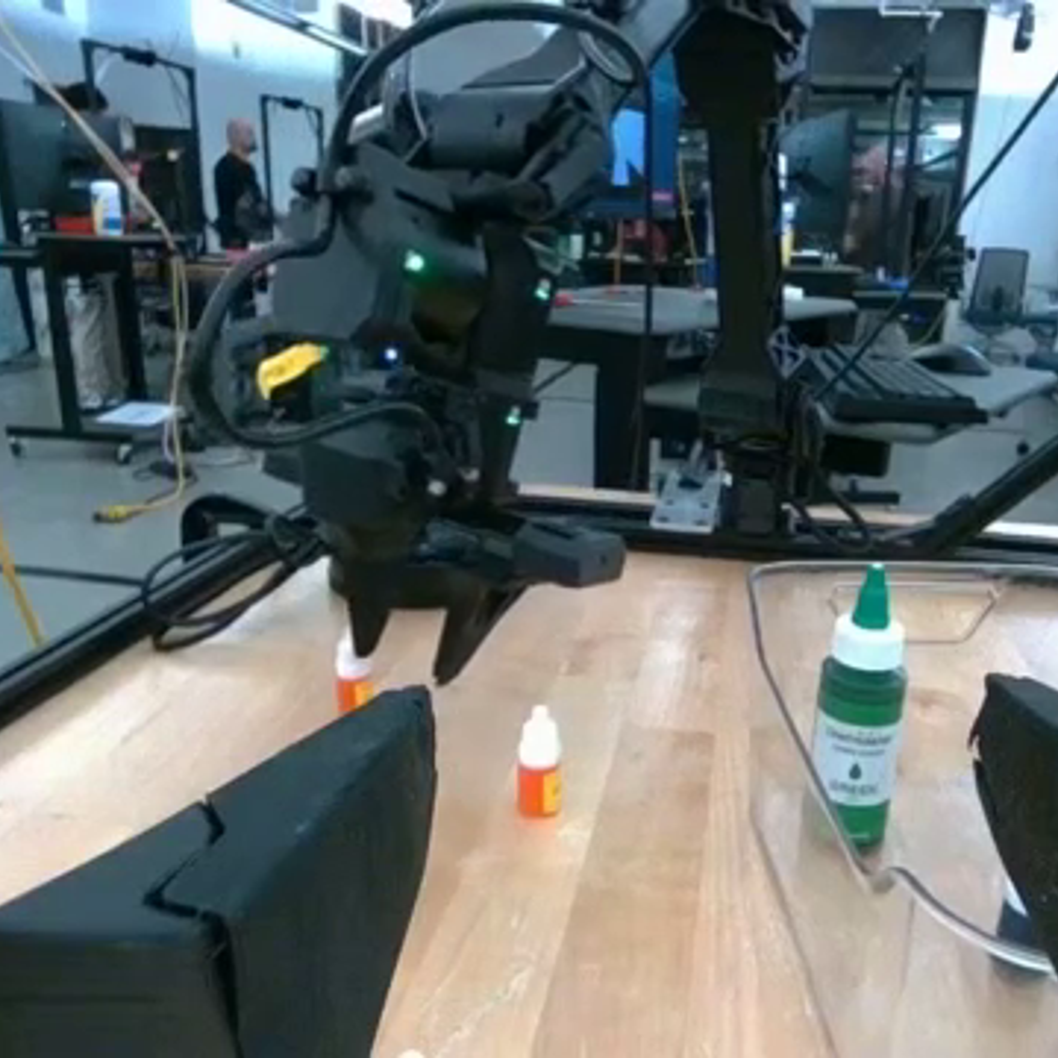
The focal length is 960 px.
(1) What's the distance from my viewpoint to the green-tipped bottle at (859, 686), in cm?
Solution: 38.9 cm
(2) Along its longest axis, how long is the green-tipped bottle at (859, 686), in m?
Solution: 0.116 m
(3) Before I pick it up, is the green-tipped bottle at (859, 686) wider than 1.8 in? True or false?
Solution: false
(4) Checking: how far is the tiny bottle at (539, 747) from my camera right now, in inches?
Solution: 17.0 in
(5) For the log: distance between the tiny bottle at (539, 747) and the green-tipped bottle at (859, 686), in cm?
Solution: 14.5 cm
